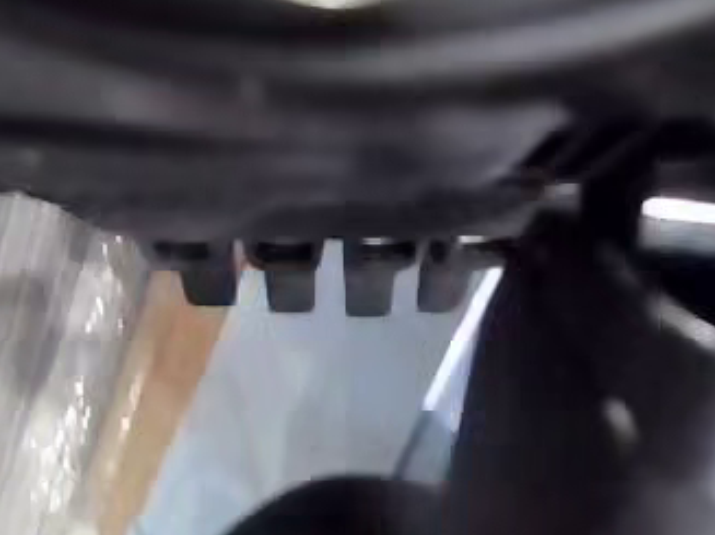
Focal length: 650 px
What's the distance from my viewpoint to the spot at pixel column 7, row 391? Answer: 26.7 in
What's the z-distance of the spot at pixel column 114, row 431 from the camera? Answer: 27.5 in
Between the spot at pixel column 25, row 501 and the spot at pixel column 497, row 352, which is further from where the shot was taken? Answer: the spot at pixel column 25, row 501
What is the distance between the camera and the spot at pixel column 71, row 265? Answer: 26.4 in
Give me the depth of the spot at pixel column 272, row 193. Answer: 2.5 in
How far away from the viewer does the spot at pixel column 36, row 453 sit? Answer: 28.3 in
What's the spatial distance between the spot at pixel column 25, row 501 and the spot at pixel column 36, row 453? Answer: 2.7 in
